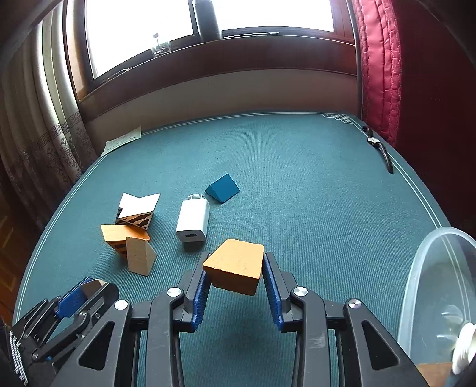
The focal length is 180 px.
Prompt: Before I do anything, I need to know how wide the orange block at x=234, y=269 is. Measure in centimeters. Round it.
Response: Roughly 3 cm.

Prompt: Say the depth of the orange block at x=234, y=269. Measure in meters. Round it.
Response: Roughly 0.09 m.

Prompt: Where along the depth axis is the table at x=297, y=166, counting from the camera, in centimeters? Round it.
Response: Roughly 25 cm.

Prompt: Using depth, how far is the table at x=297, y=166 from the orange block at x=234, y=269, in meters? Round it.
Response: Roughly 0.21 m.

